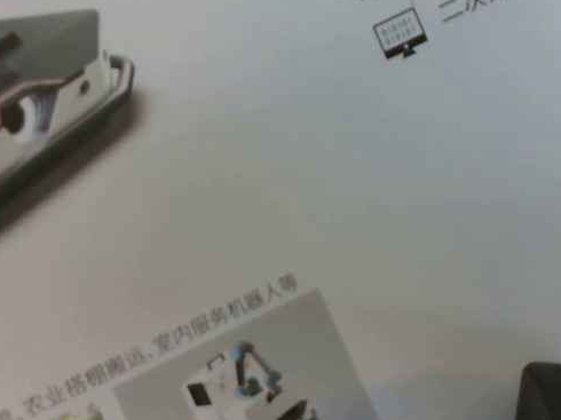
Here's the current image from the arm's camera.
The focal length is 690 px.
Estimate the camera's range to the surface at [473, 365].
1: 12 cm
2: 27 cm
3: 58 cm
-> 1: 12 cm
Estimate the camera's range to the surface at [25, 391].
1: 19 cm
2: 11 cm
-> 2: 11 cm
Estimate the camera's range to the surface at [28, 151].
1: 7 cm
2: 20 cm
3: 4 cm
4: 12 cm
-> 4: 12 cm
Estimate the camera's range to the surface at [238, 172].
1: 8 cm
2: 12 cm
-> 2: 12 cm
Estimate the camera's range to the surface at [235, 274].
1: 12 cm
2: 5 cm
3: 3 cm
4: 7 cm
-> 1: 12 cm
Estimate the camera's range to the surface at [457, 387].
1: 7 cm
2: 12 cm
-> 2: 12 cm
If I'm looking through this camera, how far away is the surface at [303, 342]?
1: 7 cm
2: 12 cm
-> 2: 12 cm
how far is it the surface at [28, 151] to the surface at [235, 274]
Roughly is fine.
-> 4 cm
